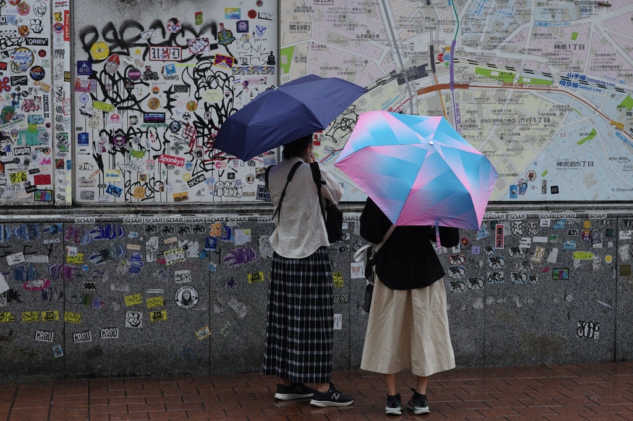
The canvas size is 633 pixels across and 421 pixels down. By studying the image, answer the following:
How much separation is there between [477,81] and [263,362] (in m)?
2.87

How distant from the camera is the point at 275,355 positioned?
18.5ft

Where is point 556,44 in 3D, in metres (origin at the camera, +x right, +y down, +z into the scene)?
(2.01, -1.40, 6.79)

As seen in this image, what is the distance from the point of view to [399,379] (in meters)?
6.30

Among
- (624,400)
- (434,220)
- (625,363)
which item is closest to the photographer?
(434,220)

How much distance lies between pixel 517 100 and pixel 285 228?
2.50 meters

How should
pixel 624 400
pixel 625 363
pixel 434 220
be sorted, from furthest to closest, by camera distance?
pixel 625 363
pixel 624 400
pixel 434 220

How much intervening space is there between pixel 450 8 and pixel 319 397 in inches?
130

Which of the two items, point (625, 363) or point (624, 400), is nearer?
point (624, 400)

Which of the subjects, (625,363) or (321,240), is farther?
(625,363)

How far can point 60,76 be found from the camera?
6.07m

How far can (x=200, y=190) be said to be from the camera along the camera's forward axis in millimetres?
6402

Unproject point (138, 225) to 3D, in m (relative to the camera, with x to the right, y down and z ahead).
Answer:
(-1.34, 0.11, 6.10)

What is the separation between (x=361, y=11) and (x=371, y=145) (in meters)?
2.06

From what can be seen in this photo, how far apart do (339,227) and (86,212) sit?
198 centimetres

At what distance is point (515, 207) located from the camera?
22.0 feet

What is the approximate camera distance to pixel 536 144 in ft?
22.3

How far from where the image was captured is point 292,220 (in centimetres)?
546

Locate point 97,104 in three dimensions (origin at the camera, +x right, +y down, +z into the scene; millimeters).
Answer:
(-1680, -820, 6230)

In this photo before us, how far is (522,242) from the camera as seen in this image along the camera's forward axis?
662cm

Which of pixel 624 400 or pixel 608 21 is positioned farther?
pixel 608 21

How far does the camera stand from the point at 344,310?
6406 millimetres

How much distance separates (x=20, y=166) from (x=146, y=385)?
190cm
